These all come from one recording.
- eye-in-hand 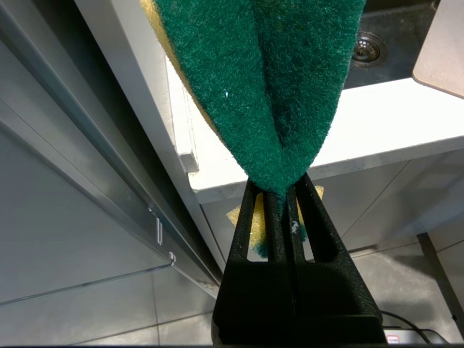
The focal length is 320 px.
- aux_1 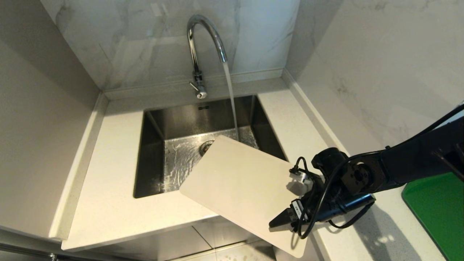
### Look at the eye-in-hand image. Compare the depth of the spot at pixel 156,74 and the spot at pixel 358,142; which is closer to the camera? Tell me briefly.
The spot at pixel 156,74.

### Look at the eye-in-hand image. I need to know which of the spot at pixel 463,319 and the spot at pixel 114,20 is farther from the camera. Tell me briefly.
The spot at pixel 463,319 is further away.

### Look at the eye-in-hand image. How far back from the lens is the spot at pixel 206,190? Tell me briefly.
I'd estimate 13.8 inches.

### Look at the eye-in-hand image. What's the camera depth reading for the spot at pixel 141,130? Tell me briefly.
11.9 inches.

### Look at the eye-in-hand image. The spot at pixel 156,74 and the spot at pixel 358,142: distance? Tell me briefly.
About 9.6 inches.

